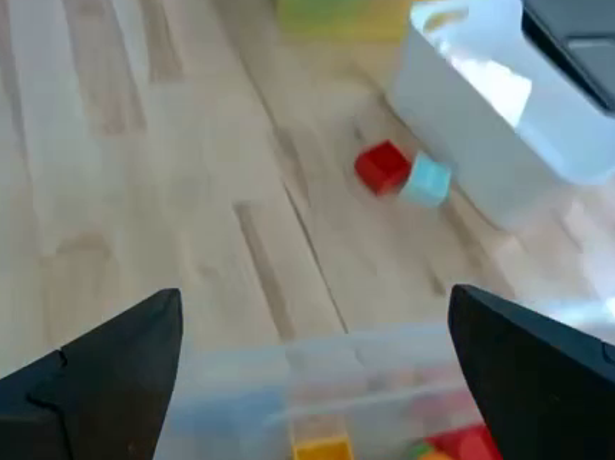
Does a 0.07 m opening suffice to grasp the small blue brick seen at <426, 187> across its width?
Yes.
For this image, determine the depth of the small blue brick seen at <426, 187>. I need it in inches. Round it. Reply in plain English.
In camera coordinates, the small blue brick seen at <426, 187> has a depth of 14 in.
